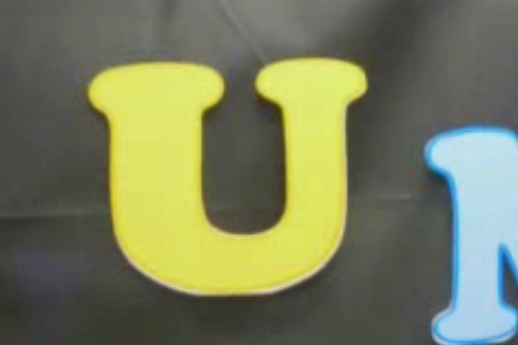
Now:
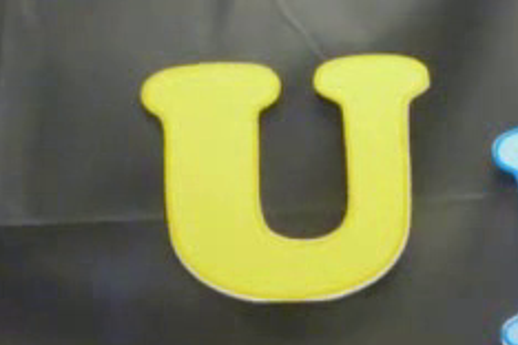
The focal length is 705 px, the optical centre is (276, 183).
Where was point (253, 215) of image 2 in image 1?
[195, 211]
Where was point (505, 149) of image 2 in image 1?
[438, 151]
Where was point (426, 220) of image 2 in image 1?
[360, 218]
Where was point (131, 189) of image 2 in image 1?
[76, 184]
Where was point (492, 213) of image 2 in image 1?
[424, 213]
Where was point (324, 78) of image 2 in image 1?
[266, 80]
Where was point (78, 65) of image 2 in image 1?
[26, 61]
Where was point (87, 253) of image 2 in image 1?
[31, 246]
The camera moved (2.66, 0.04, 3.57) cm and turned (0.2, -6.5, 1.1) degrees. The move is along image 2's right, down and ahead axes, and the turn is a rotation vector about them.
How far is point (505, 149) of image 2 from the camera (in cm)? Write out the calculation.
Same point in image 1: (438, 151)
Lens distortion: too large to triangulate
Depth ≈ 86.0 cm
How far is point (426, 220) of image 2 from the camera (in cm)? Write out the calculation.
Same point in image 1: (360, 218)
Lens distortion: too large to triangulate
Depth ≈ 86.8 cm
